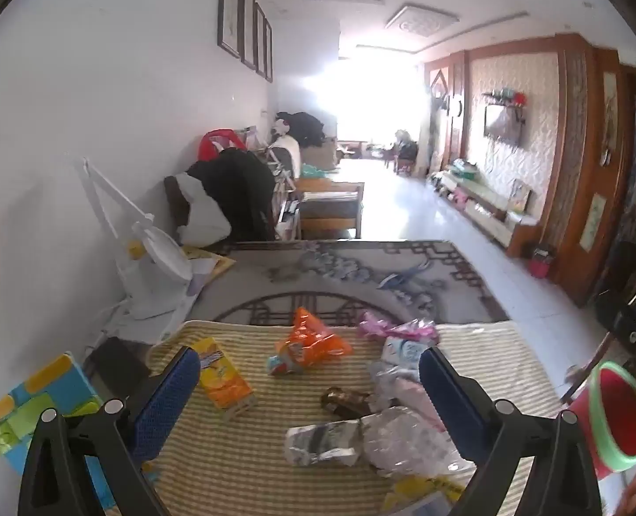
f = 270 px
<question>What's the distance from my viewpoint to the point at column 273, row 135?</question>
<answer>Approximately 287.5 cm.</answer>
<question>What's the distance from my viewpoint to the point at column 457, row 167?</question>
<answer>Approximately 336.6 cm.</answer>
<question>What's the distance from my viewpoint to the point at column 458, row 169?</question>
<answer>Approximately 335.3 cm.</answer>
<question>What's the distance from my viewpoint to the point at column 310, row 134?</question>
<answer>Approximately 321.8 cm.</answer>
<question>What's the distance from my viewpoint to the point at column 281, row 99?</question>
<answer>Approximately 312.7 cm.</answer>
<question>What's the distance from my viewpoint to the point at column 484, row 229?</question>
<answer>Approximately 262.3 cm.</answer>
